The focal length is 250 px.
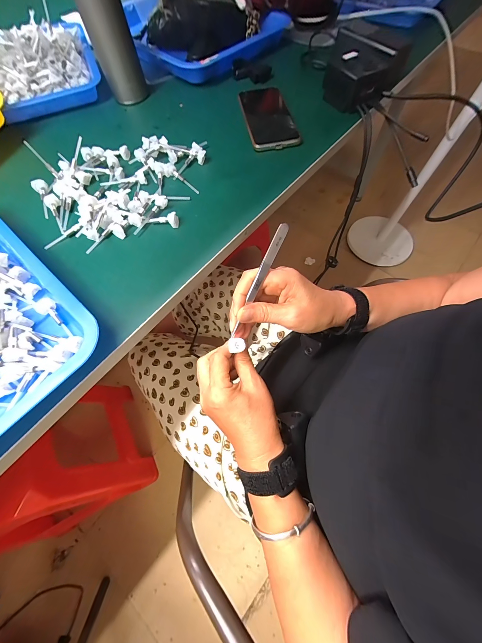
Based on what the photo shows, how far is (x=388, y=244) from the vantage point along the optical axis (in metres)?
1.140

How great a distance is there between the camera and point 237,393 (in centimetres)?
24.9

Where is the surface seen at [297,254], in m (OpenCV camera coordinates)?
(0.307, -0.360, 1.342)

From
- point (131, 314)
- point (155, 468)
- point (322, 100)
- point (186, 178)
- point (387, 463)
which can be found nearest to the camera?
point (387, 463)

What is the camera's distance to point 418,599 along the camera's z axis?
0.143 m

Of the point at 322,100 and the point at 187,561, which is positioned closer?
the point at 187,561

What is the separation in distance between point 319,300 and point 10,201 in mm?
472

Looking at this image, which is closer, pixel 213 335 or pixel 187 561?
pixel 187 561

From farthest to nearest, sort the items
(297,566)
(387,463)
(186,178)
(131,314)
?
(186,178), (131,314), (297,566), (387,463)

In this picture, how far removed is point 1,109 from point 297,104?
0.497 meters

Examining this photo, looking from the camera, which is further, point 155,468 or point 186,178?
point 155,468

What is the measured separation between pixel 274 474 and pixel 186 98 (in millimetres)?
611

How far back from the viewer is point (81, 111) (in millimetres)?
455

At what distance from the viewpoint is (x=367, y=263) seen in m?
1.108

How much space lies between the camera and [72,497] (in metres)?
0.527

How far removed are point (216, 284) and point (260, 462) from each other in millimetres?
426

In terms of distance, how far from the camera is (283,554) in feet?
0.739

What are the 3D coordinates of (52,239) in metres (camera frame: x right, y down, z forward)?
(-0.254, -0.110, 0.335)

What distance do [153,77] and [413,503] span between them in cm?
75.9

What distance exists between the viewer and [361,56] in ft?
1.270

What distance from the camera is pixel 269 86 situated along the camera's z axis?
0.443m

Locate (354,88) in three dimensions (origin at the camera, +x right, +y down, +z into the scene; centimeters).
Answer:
(17.7, -36.5, 38.8)

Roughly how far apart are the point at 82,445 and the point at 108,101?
102.8cm
